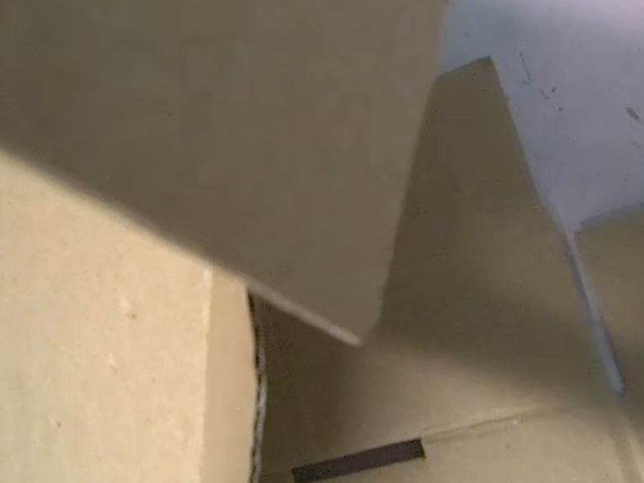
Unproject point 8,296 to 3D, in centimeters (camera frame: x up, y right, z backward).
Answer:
(-1.7, -10.3, -19.0)

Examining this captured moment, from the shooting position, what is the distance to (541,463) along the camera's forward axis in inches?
5.63

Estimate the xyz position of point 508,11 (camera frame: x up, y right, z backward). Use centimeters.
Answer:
(5.7, 5.0, -15.1)

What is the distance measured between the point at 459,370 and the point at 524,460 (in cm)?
2.6

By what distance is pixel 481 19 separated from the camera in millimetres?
154

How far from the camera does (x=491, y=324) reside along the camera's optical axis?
0.487ft

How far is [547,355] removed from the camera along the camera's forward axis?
0.470 ft

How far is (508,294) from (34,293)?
141mm

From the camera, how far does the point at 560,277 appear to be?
14.3cm

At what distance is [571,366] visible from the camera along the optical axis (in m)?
0.141

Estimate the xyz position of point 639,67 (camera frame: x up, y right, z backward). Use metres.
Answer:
(0.040, 0.077, -0.137)

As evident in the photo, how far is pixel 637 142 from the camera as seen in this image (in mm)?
137

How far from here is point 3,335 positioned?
0.196 metres

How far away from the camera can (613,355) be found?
13.8 centimetres
